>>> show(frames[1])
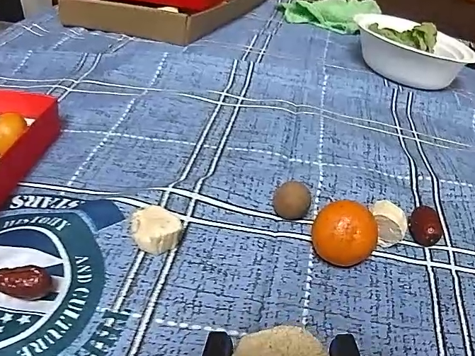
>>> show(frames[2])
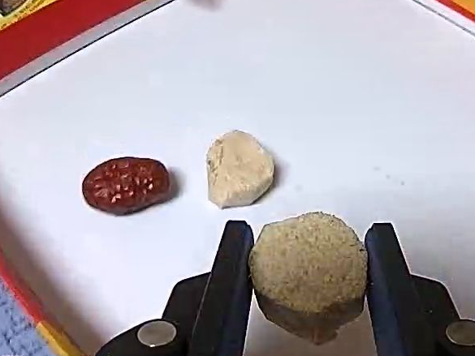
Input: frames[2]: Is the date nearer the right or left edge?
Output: Left.
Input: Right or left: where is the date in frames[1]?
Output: Right.
